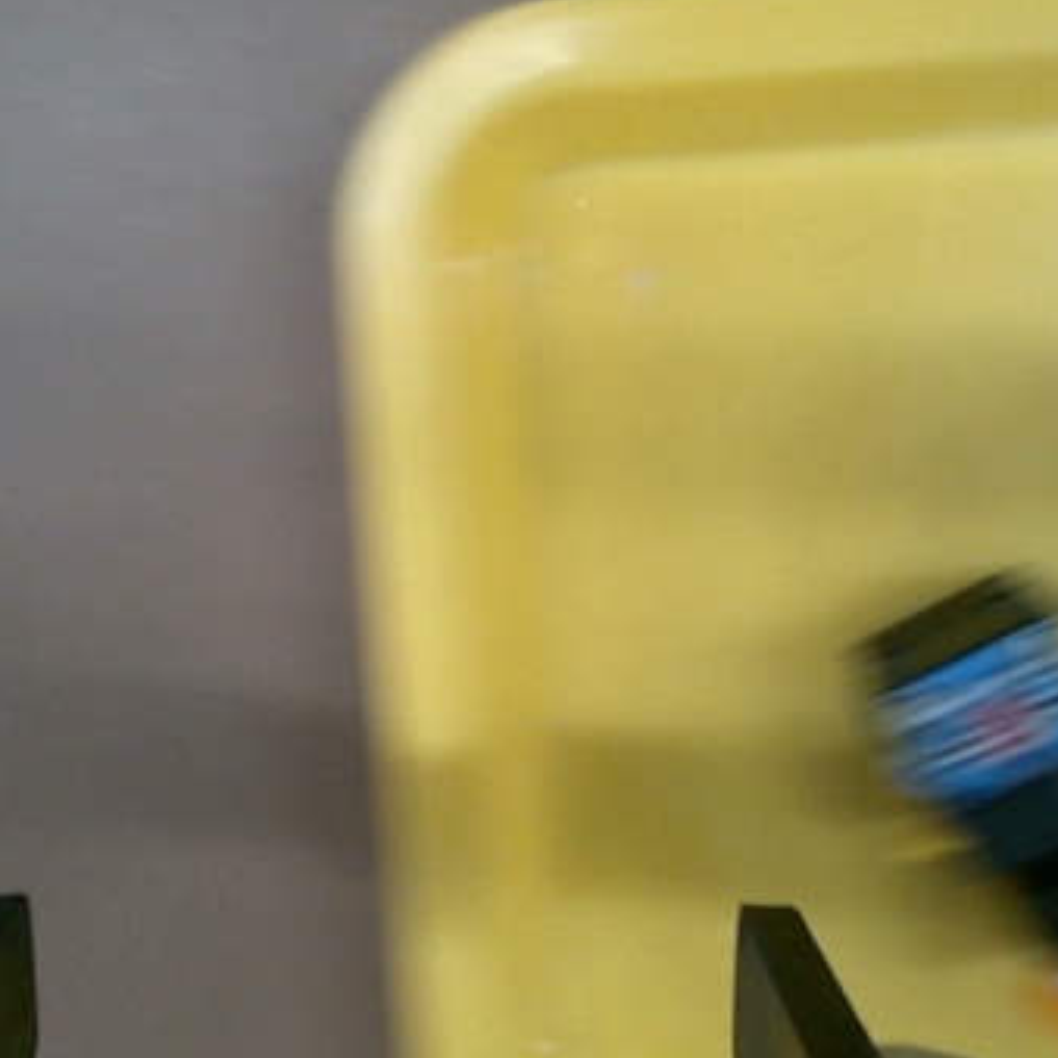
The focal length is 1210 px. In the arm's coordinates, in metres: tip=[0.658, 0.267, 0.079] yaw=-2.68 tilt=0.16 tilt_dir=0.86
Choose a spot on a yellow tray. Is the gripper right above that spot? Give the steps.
Yellow tray: pixel (784, 307)
Going straight down, the gripper lands at: (457, 773)
Gap right in the picture ≈ 0.057 m
Gap up in the picture ≈ 0.081 m
Picture right, in the arm's axes = (cos(yaw), sin(yaw)) = (cos(-2.68), sin(-2.68)) = (-0.895, -0.445)
Picture up, in the arm's axes = (-sin(yaw), cos(yaw)) = (0.445, -0.895)
Move = gap right · picture right + gap up · picture up = 0.057 · (-0.895, -0.445) + 0.081 · (0.445, -0.895) = (-0.015, -0.098) m
New position = tip + move = (0.658, 0.267) + (-0.015, -0.098) = (0.643, 0.169) m
Distance to move = √((-0.015)² + (-0.098)²) = 0.099 m
Lined up (within 0.02 m)? 0.099 ≥ 0.02, so no
